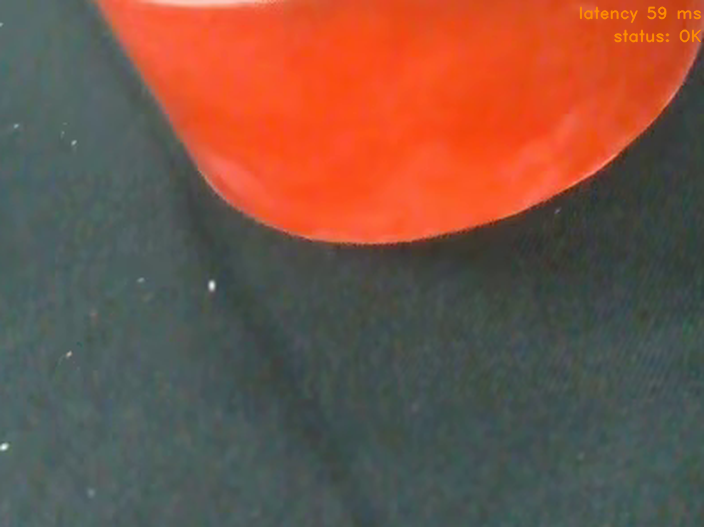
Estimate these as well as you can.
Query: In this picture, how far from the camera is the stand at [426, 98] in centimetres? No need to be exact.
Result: about 14 cm
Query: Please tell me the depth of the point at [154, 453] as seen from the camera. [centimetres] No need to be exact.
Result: about 16 cm
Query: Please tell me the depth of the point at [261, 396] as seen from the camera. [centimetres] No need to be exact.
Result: about 16 cm
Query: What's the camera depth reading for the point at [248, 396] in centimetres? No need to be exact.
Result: about 16 cm
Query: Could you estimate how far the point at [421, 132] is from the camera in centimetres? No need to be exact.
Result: about 15 cm
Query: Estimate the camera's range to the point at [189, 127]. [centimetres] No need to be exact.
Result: about 17 cm
